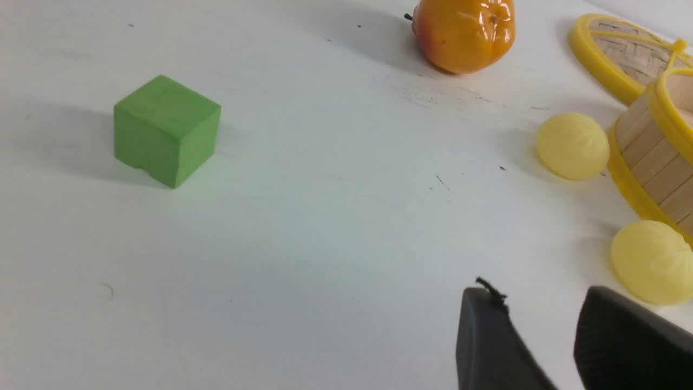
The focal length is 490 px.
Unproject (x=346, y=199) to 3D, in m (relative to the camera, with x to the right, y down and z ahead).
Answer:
(-0.002, -0.001, 0.272)

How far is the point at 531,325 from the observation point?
255 mm

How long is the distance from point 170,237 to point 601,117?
41.8 cm

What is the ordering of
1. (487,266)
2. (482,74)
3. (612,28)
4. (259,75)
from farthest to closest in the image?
(612,28) → (482,74) → (259,75) → (487,266)

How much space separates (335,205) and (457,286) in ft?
0.253

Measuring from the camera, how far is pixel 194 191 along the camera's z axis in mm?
239

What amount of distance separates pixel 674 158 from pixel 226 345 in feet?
1.087

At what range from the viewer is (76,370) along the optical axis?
0.169 metres

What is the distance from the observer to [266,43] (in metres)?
0.353

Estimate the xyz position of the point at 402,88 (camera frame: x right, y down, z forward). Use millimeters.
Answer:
(41, -86, 375)

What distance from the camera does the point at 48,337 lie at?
17.3 centimetres

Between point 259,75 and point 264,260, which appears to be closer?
point 264,260

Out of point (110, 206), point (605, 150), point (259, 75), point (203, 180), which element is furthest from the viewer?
point (605, 150)

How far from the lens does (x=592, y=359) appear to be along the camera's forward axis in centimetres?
10.7

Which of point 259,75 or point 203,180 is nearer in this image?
point 203,180

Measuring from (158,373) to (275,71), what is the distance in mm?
217

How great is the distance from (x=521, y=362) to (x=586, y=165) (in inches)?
12.07

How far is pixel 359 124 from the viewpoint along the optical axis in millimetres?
324

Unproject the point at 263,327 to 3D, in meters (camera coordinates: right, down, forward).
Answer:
(-0.036, 0.053, 0.204)

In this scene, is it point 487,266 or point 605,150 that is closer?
point 487,266

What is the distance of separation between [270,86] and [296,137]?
48 mm

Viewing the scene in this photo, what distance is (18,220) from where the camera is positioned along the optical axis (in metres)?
0.199

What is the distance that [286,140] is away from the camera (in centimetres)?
28.9
